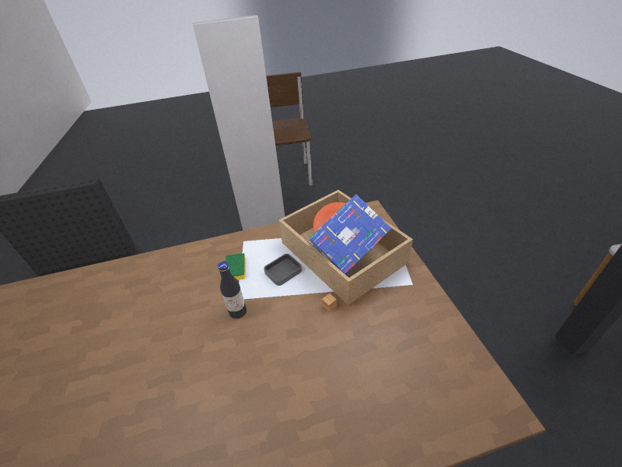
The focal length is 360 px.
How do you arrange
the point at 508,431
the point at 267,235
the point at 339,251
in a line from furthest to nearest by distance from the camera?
the point at 267,235, the point at 339,251, the point at 508,431

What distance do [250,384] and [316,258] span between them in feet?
1.489

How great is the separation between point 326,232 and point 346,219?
0.272 ft

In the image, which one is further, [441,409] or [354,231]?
[354,231]

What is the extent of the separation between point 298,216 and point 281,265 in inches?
7.98

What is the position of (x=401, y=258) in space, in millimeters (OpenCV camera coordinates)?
(322, 87, 1268)

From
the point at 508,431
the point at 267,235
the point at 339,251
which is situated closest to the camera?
the point at 508,431

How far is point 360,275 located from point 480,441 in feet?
1.740

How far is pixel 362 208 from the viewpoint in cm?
121.9

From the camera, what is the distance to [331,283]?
1232 mm

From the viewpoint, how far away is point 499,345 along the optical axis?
1.960 meters

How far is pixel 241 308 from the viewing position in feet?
3.826

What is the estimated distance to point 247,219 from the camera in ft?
8.874

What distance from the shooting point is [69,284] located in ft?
4.408

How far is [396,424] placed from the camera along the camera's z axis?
91.8cm

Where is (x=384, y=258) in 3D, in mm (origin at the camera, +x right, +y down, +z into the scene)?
(245, 84, 1189)

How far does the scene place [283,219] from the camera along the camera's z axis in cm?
136.5

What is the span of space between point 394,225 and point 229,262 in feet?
2.254

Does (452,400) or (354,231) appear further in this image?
(354,231)

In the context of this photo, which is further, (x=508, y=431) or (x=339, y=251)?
(x=339, y=251)

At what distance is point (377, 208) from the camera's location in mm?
1577

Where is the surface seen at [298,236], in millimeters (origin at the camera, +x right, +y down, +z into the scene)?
(-44, 10, 1291)

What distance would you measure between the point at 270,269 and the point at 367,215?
0.412 m
